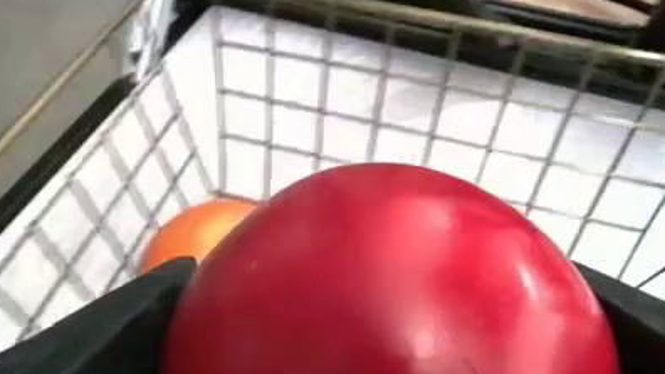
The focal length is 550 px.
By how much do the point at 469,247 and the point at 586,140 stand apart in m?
0.325

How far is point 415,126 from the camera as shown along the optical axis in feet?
1.194

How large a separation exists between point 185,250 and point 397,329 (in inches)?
6.20

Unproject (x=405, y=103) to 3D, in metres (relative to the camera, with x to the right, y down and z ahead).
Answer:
(0.050, -0.058, 0.378)

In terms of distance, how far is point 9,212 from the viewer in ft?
1.017

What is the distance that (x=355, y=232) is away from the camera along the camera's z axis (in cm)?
7.2

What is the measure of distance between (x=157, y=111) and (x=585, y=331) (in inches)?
13.27

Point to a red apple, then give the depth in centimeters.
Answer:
(393, 324), 6.5 centimeters

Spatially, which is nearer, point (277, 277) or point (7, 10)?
point (277, 277)

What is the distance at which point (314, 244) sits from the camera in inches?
2.83

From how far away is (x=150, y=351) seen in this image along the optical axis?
3.33 inches

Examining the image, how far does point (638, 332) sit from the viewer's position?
0.079 metres

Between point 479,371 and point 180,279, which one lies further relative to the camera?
point 180,279

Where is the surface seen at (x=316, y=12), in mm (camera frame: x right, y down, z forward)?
(-13, -134, 422)

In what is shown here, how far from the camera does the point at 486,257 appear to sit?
0.072 m

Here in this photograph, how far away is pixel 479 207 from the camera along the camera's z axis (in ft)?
0.259

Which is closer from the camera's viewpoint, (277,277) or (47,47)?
(277,277)

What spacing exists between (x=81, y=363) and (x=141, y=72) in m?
0.333
